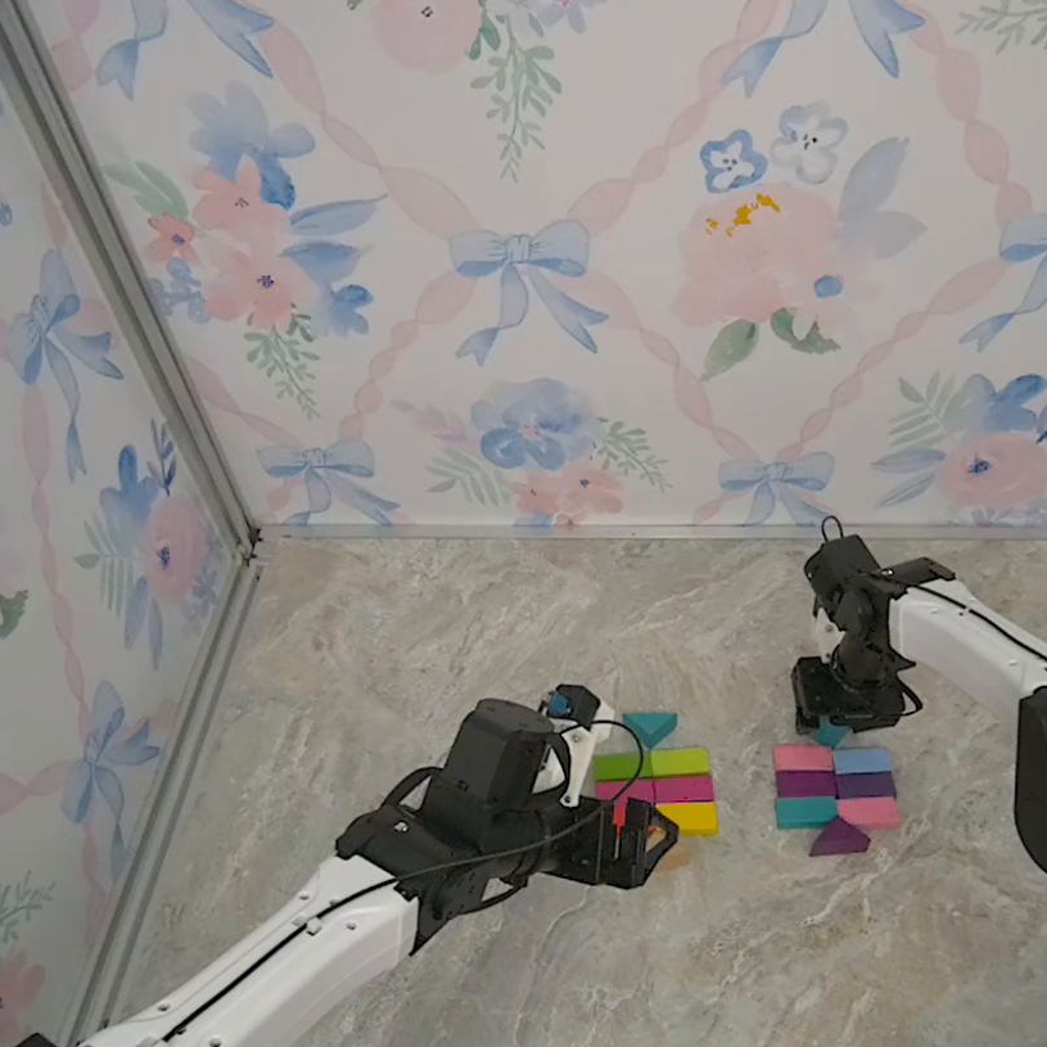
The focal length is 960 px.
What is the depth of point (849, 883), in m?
0.938
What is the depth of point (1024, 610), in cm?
115.9
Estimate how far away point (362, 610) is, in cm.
115.7
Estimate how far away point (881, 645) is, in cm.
81.3
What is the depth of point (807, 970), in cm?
88.6
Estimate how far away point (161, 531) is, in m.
1.090
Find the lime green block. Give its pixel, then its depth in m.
(669, 762), 1.011 m
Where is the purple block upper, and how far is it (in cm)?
(793, 783), 99.8 cm
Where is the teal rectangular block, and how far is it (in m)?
(791, 812), 0.987 m
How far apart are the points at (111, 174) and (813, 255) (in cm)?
68.2
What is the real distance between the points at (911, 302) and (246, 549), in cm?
87.1
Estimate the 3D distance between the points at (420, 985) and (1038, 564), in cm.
87.5
